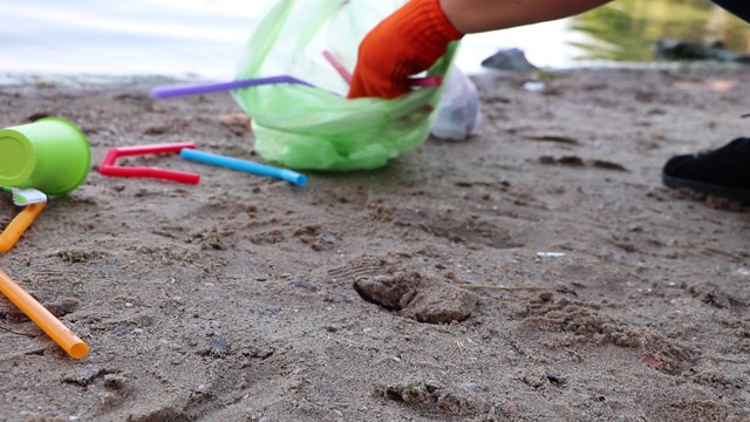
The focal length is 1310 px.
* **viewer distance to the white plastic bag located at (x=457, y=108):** 5.7 ft
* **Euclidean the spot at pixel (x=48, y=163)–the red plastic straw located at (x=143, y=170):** 0.5 ft
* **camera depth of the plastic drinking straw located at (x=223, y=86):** 5.1 ft
